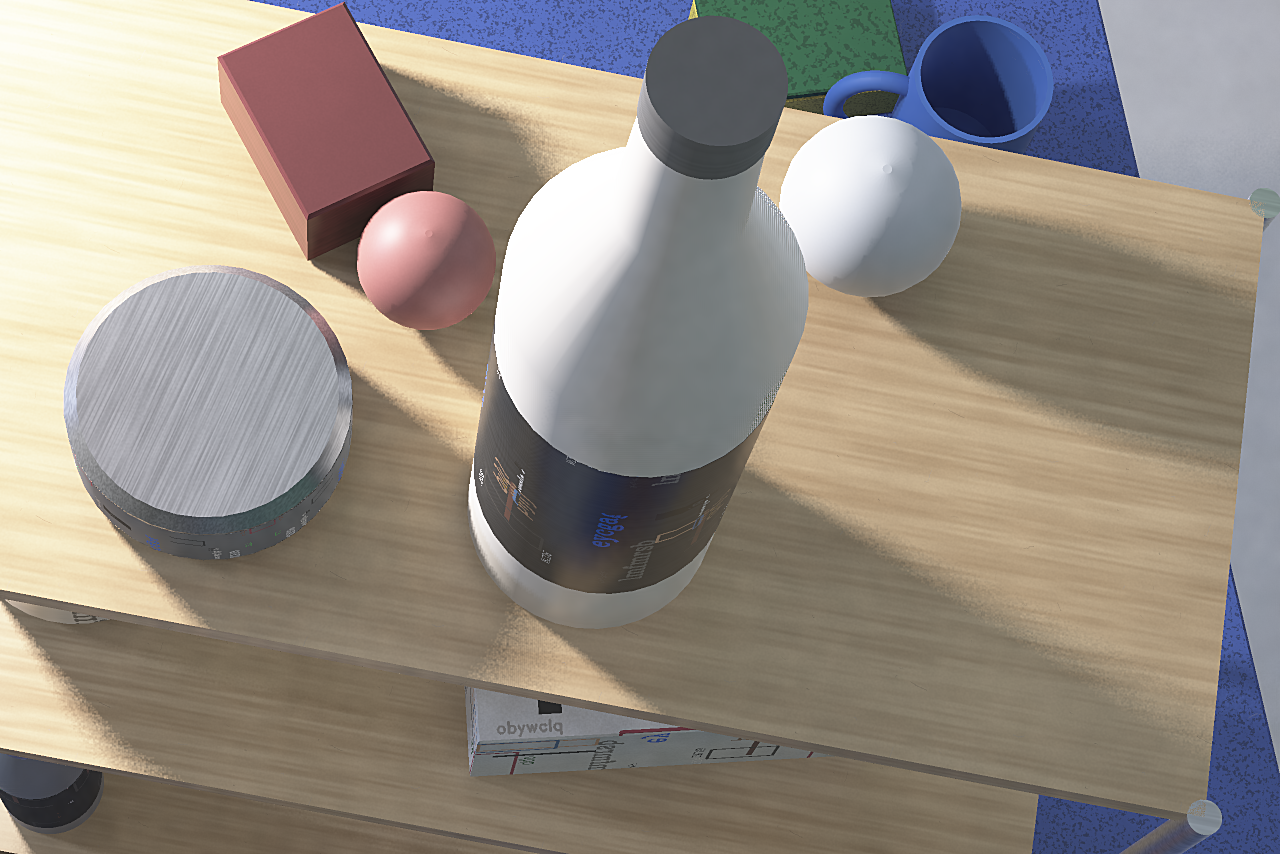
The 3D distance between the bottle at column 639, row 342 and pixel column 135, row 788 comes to 71 centimetres.
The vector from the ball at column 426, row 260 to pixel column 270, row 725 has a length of 30 centimetres.
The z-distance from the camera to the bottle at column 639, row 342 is 66 centimetres.
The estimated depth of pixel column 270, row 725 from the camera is 108 centimetres.
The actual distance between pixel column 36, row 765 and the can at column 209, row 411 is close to 41 centimetres.
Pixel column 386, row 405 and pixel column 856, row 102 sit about 63 centimetres from each other.
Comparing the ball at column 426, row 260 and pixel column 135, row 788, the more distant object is pixel column 135, row 788.
